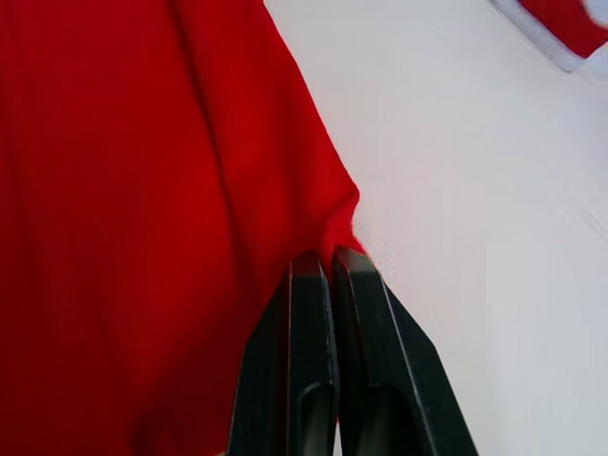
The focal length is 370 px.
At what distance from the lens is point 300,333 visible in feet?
0.206

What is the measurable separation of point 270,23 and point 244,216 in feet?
0.298

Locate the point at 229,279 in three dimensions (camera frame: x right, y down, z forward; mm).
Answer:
(-22, 16, 107)

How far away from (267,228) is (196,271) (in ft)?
0.080

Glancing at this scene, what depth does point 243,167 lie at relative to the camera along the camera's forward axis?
12.0 centimetres

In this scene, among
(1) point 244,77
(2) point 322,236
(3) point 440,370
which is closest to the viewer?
(3) point 440,370

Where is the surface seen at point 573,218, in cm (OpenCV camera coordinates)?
(16.3, -0.4, 22.2)

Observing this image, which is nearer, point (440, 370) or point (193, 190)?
point (440, 370)

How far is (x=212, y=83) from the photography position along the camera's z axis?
13.7 cm

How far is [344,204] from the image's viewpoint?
107 mm

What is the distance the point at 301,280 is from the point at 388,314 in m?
0.018

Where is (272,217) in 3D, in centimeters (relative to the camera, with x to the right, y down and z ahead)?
(-1.0, -0.2, 11.0)

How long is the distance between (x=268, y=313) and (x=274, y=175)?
0.190 ft

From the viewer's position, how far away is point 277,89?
0.135 m

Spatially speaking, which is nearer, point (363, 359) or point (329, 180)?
point (363, 359)

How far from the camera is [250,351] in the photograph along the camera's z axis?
0.062 meters

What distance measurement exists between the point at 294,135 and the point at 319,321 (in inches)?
2.92

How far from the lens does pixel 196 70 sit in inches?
5.59

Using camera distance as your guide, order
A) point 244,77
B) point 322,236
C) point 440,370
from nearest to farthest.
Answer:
point 440,370 → point 322,236 → point 244,77

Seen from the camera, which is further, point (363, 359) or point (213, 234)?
point (213, 234)

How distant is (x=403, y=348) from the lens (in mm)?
61

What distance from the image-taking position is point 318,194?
10.8 cm

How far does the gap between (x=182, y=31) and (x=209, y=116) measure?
0.050 m
